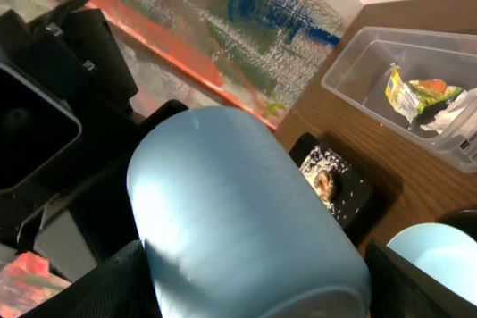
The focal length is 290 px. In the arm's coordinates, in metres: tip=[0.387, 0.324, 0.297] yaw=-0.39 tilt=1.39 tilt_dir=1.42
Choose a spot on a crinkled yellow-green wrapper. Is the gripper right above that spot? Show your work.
Crinkled yellow-green wrapper: pixel (414, 94)
Where the gripper would land: (258, 265)
Gap right in the picture ≈ 0.040 m
Gap up in the picture ≈ 0.337 m
Picture right, in the arm's axes = (cos(yaw), sin(yaw)) = (cos(-0.39), sin(-0.39)) = (0.925, -0.380)
Picture up, in the arm's axes = (-sin(yaw), cos(yaw)) = (0.380, 0.925)
Move = gap right * picture right + gap up * picture up = 0.040 * (0.925, -0.380) + 0.337 * (0.380, 0.925) = (0.165, 0.297) m
Target = tip + move = (0.387, 0.324) + (0.165, 0.297) = (0.552, 0.621) m
Distance to move = sqrt(0.165^2 + 0.297^2) = 0.340 m
Lined up (within 0.02 m)? 0.340 >= 0.02, so no
